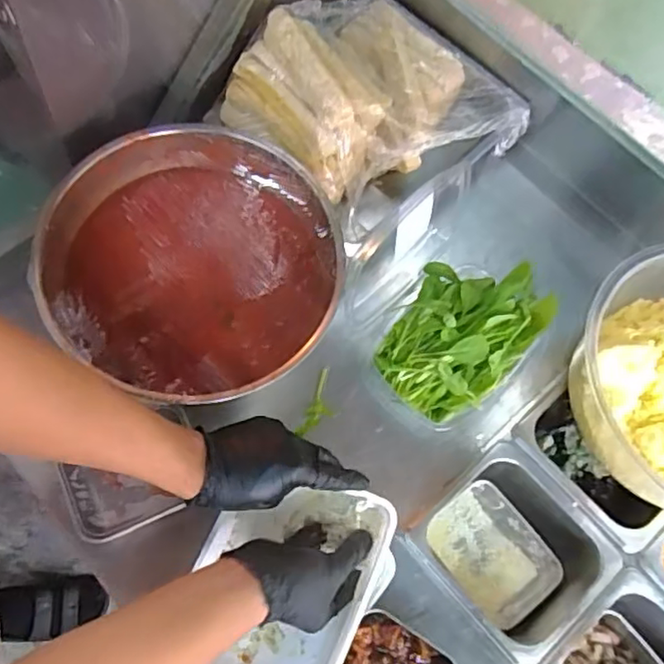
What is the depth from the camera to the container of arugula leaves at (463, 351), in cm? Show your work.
Edges: (526, 263), (409, 408)
Actual span across the line of sight ≈ 20.5 cm
Span in pixels = √((526 − 409)² + (408 − 263)²) = 186 px
Focal length ≈ 610 px
Distance from the camera = focal length × actual span ÷ span in pixels = 610 × 20.5 ÷ 186 = 67.2 cm
